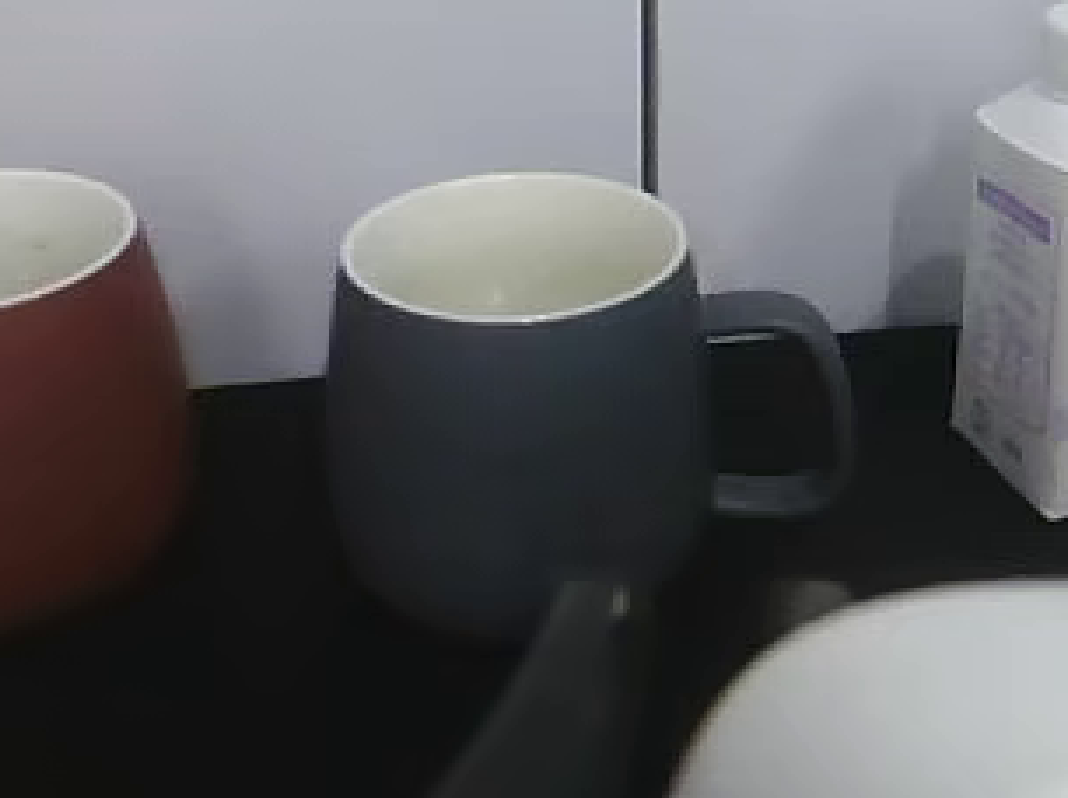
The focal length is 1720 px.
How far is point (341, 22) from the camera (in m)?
0.47
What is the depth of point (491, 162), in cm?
48.9
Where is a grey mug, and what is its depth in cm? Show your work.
Position in the image: (516, 460)
Edges: (329, 466), (773, 295)
Span in the image = √((773 − 329)² + (466 − 295)²) = 476 px
True span ≈ 10.8 cm
Distance from the camera = focal length × true span / span in the image = 1720 × 10.8 / 476 = 39.0 cm
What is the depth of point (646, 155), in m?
0.50
